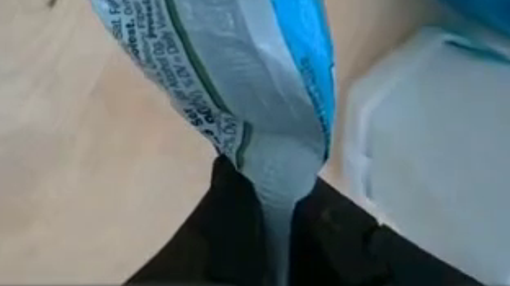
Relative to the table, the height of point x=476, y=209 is 0.12 m.
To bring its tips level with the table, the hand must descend 0.18 m.
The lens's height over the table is 0.25 m.
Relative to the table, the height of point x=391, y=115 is 0.05 m.
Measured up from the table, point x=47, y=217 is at 0.00 m.
